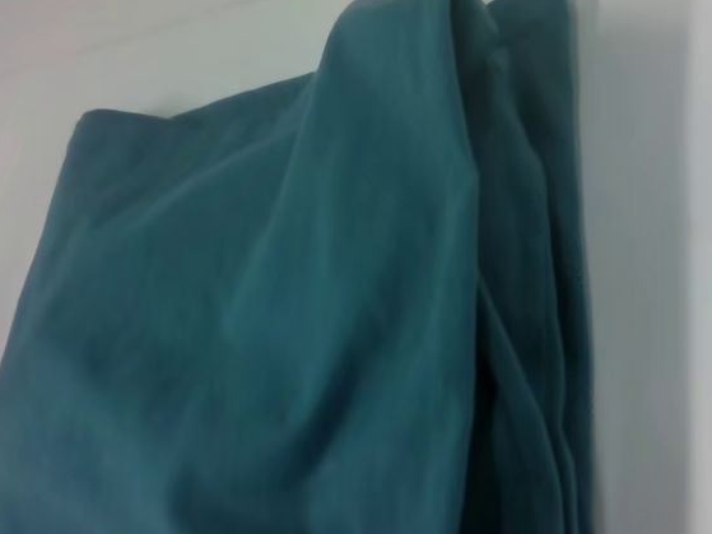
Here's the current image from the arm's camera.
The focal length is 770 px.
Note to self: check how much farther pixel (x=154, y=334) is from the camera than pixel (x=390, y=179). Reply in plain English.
The extra depth of pixel (x=154, y=334) over pixel (x=390, y=179) is 4.0 centimetres.
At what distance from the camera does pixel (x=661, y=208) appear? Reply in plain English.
Pixel (x=661, y=208) is at a depth of 24.6 centimetres.
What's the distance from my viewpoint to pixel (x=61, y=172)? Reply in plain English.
Seen from the camera, pixel (x=61, y=172) lies at a depth of 37.7 centimetres.
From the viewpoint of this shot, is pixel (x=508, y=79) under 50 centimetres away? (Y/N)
Y
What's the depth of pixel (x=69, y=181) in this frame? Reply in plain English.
Pixel (x=69, y=181) sits 36.8 centimetres from the camera.
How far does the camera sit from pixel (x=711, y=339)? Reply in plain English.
The distance from the camera to pixel (x=711, y=339) comes out to 22.3 centimetres.
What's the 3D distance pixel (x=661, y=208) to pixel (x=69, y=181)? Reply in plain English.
The distance from pixel (x=661, y=208) to pixel (x=69, y=181) is 26.2 centimetres.
